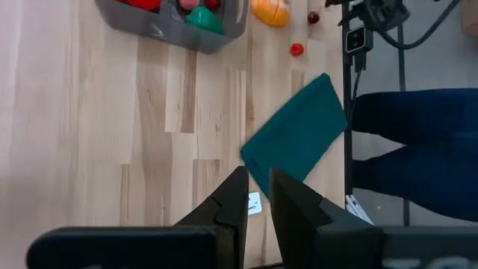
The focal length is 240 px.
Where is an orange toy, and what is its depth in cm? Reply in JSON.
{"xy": [274, 16], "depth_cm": 42.3}
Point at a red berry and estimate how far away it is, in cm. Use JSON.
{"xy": [296, 48], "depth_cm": 44.9}
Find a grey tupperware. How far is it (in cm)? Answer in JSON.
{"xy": [161, 25], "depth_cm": 31.8}
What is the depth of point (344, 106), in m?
0.510
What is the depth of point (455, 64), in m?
2.335
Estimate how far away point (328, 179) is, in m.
0.480
